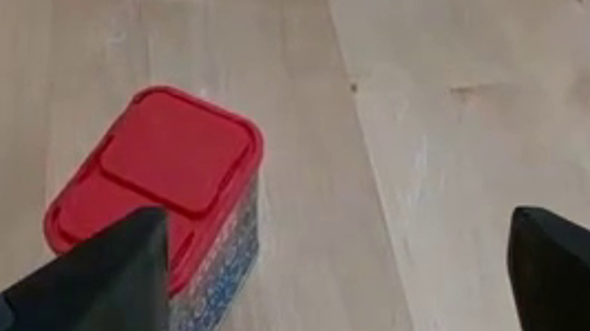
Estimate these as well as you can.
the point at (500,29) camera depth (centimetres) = 36.2
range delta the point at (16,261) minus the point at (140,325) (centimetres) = 19.5
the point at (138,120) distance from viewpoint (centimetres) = 22.5
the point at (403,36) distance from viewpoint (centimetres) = 35.6
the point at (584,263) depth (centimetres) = 8.6
